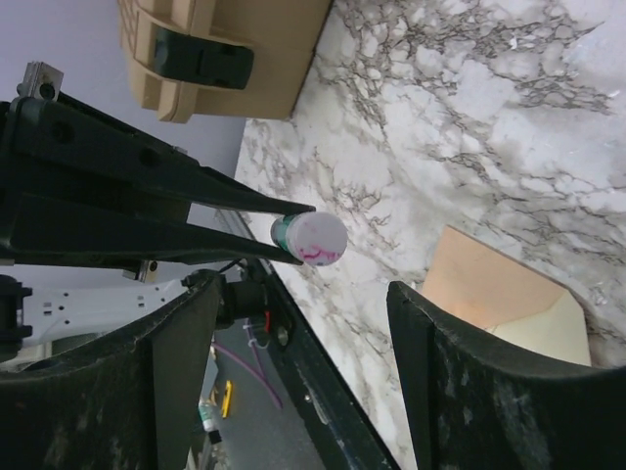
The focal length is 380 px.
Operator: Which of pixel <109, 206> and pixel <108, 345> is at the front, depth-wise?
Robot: Pixel <108, 345> is nearer.
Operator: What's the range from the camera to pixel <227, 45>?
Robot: The depth is 42.5 cm.
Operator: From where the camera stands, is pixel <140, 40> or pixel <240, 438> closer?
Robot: Looks like pixel <140, 40>.
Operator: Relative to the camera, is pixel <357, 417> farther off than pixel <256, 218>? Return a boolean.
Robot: False
